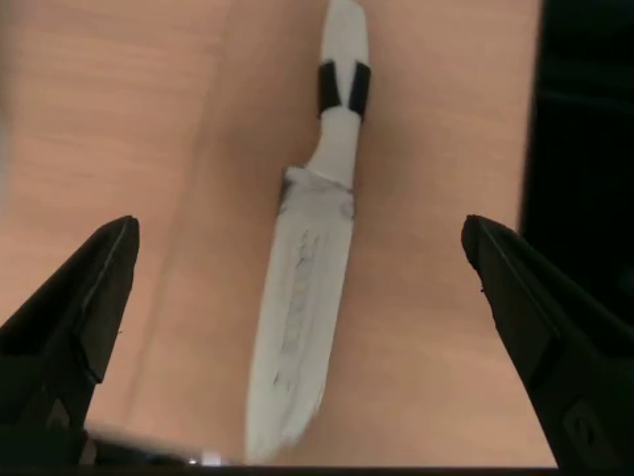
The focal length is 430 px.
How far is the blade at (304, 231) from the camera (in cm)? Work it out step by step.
True span ≈ 3.8 cm
Edges: (276, 226), (350, 240)
Apparent span = √((350 - 276)² + (240 - 226)²) = 75 px
Distance = focal length × true span / apparent span = 430 × 3.8 / 75 = 21.8 cm
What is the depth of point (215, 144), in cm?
25.0
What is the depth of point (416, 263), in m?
0.242
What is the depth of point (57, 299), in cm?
8.8
